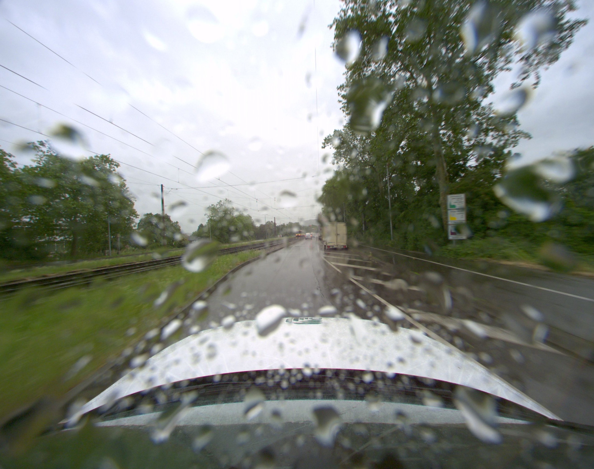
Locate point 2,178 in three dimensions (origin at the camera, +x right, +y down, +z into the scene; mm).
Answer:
(-25668, -4655, 19110)

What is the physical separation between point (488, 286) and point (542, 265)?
4.13 m

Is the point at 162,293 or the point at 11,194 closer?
the point at 162,293

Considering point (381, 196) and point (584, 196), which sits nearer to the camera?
point (381, 196)

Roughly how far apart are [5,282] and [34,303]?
8.23 metres

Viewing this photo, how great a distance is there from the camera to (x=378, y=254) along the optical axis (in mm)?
13404

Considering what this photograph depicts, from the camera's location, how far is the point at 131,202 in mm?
35151

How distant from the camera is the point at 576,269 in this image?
6065mm

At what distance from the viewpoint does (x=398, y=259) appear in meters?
12.3

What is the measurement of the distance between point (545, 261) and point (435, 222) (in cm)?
482

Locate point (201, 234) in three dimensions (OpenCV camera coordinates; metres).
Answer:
(-26.84, 0.40, 59.98)

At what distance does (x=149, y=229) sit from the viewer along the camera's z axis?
182 feet

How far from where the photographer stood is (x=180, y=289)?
533 cm

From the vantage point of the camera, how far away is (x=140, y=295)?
167 inches

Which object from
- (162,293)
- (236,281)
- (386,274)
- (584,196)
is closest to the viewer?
(162,293)

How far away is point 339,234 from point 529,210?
1245 centimetres

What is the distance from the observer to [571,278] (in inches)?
214

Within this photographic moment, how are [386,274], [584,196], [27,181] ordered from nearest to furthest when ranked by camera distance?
[386,274]
[27,181]
[584,196]

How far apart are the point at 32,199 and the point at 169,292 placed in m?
27.8

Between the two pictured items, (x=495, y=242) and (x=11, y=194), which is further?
(x=11, y=194)

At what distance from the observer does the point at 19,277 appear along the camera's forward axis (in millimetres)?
8995

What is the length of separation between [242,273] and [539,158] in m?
13.2

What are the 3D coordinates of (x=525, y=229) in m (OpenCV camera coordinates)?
(9.94, -0.18, 9.85)
